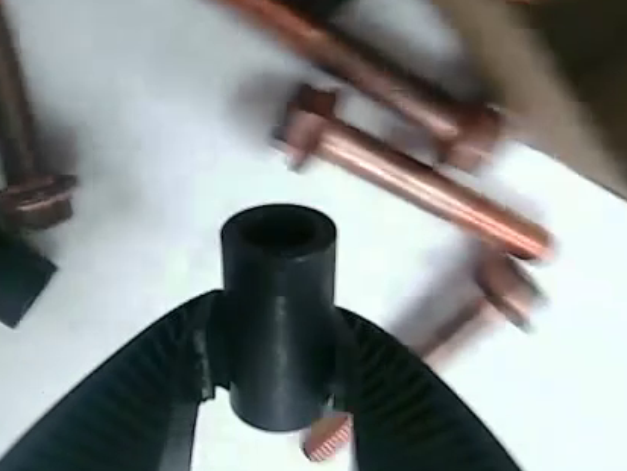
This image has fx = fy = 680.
Can you see whether the cardboard box near (621, 41) or the upright black sleeve near (280, 312) is farther from the camera?
Answer: the cardboard box
How far is the spot at (448, 87) from where the picture was taken?
Answer: 161 millimeters
camera to the spot at (538, 464) distance pls
Answer: 201 millimeters
What is the depth value of the spot at (154, 243)?
Answer: 170 millimeters
Which one is deeper in the image, the spot at (523, 373) or the spot at (557, 101)?
Answer: the spot at (523, 373)
how far away is the spot at (513, 395) from the camera in this shot
Answer: 193 millimeters
